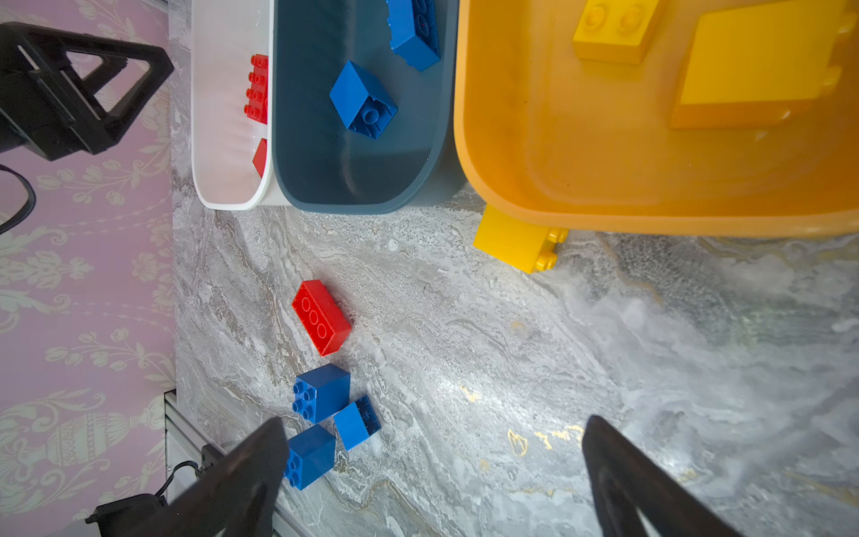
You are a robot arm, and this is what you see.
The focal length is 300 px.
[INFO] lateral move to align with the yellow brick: right by 4.8 centimetres
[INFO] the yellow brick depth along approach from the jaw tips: 9.1 centimetres
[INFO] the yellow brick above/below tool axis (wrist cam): up by 2.0 centimetres
